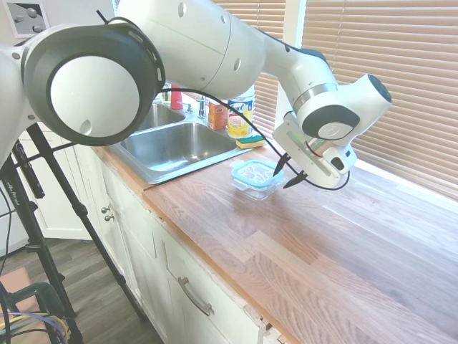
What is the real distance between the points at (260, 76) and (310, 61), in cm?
19.9
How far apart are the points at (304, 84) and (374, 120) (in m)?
0.15
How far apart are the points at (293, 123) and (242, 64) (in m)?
0.34
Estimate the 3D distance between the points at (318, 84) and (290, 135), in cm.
18.8
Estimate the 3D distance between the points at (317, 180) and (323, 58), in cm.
27.3
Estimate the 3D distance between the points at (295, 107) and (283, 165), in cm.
23.2
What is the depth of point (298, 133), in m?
0.65
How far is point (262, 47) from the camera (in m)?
0.36
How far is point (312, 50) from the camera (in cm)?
53.5
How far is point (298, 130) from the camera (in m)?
0.65
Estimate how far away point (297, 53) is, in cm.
51.4
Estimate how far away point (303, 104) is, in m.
0.50
